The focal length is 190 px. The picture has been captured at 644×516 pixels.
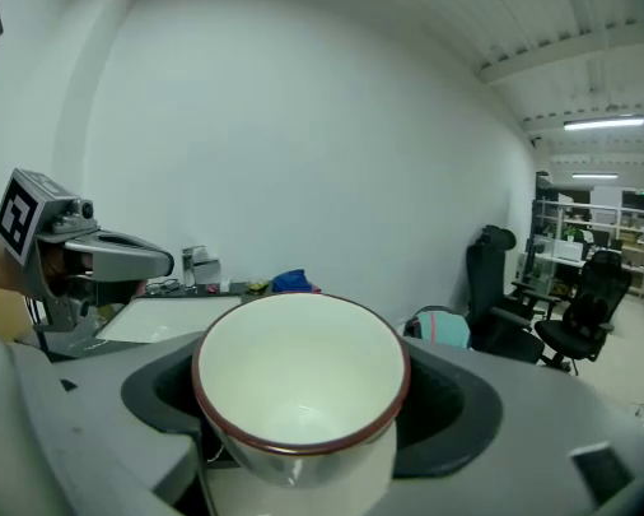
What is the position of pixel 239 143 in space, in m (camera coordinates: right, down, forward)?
(-0.339, -0.480, 0.679)

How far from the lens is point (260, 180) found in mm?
750

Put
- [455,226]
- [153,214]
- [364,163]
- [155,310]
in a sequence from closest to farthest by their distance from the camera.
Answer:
[155,310] → [153,214] → [364,163] → [455,226]

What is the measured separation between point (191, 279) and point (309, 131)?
82.9cm

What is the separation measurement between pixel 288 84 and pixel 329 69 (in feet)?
0.865

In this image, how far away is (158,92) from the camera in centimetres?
46.9

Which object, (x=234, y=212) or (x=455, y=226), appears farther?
(x=455, y=226)

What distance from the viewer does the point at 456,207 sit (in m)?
1.326

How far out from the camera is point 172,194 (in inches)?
24.37

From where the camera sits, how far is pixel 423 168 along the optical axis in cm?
110.6

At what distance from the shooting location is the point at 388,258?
112.5cm

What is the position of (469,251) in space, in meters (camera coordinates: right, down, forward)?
(0.963, -0.027, 1.111)

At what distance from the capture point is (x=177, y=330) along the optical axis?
468 mm

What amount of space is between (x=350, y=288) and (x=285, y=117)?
3.014 feet

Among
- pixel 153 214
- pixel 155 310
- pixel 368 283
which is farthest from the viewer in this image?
pixel 368 283

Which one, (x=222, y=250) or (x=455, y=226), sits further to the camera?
(x=455, y=226)

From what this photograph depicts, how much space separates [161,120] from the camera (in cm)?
51.6

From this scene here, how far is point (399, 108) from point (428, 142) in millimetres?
309

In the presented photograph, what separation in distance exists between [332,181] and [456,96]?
150.5 centimetres

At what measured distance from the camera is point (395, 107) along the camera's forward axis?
0.934 metres

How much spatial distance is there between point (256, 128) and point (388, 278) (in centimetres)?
107.7

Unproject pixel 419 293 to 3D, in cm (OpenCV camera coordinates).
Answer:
(70.5, 26.3, 132.7)

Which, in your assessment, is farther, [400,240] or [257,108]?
[400,240]
